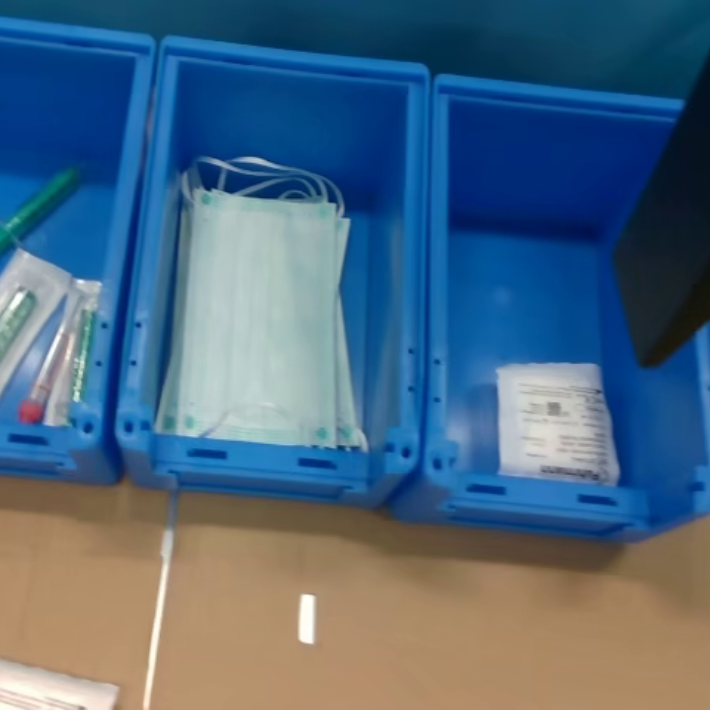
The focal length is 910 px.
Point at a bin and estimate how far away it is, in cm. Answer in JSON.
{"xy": [562, 207], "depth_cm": 60.4}
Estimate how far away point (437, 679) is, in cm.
49.6
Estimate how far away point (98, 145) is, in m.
0.588
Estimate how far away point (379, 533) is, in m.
0.537
